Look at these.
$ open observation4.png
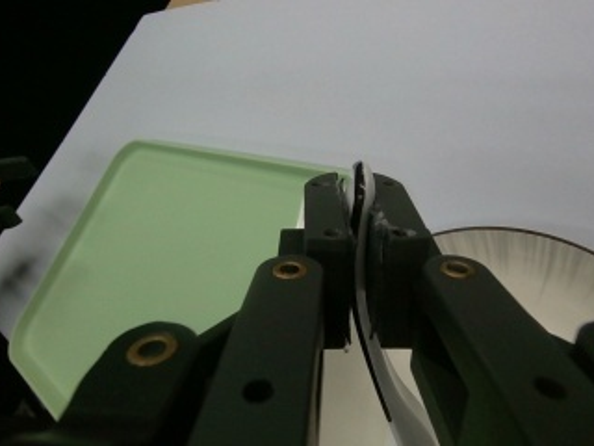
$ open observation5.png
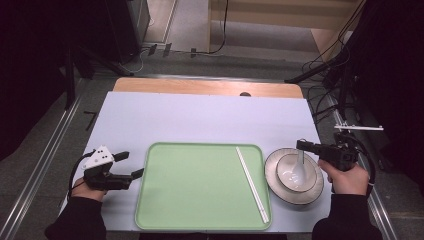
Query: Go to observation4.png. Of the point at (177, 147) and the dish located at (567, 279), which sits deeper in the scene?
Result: The point at (177, 147).
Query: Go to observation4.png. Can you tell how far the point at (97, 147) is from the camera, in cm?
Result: 56.8cm.
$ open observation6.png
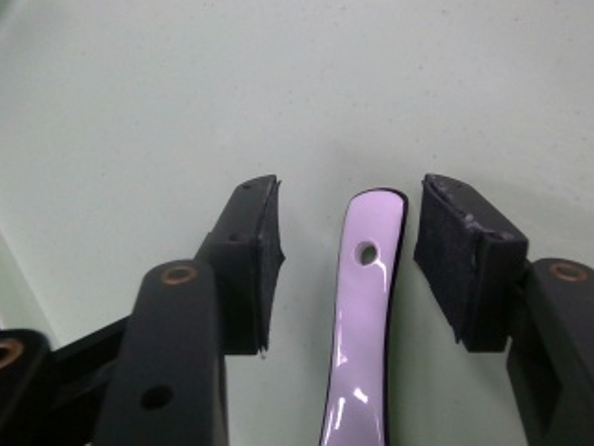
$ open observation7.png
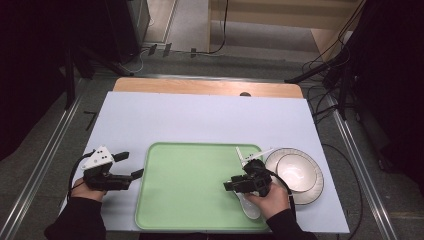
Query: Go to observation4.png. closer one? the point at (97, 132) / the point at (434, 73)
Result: The point at (434, 73).
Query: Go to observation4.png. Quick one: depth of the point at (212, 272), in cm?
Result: 33.6cm.
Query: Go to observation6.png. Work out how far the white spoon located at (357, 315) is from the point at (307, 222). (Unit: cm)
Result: 3.4cm.
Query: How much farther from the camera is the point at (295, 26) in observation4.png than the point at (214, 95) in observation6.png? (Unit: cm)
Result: 27.1cm.
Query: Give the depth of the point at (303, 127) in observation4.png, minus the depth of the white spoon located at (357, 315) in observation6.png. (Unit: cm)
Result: 24.7cm.
